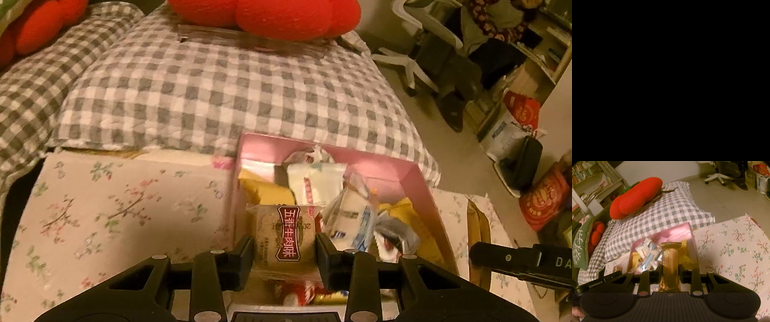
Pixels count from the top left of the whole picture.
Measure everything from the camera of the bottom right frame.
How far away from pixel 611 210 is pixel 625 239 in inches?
8.36

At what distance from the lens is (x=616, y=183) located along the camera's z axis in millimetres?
1255

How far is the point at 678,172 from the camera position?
58.92 inches

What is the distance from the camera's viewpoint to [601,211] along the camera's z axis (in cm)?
63.0

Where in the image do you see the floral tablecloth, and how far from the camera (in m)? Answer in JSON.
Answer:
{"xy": [739, 247], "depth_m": 0.226}

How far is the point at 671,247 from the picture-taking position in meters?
0.136

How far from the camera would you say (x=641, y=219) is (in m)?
0.399

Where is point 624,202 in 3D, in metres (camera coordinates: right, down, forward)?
(-0.217, -0.205, 0.368)

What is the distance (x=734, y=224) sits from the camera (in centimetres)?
27.4

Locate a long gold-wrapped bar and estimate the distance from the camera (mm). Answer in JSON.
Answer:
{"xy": [670, 260], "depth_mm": 132}

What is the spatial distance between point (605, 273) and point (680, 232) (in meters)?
0.455

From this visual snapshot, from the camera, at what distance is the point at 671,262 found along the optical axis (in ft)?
0.430

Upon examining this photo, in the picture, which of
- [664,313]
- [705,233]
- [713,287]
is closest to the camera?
[664,313]

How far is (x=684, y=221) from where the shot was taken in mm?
328

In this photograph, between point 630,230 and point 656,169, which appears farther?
point 656,169

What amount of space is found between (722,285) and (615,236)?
0.500 metres

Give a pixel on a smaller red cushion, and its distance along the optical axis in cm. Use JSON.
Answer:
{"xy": [596, 234], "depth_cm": 51.9}

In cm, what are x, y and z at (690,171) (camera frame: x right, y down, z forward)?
(44.1, -157.3, 145.9)

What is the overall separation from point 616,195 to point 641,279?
2194 millimetres

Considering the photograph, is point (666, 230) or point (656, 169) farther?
point (656, 169)
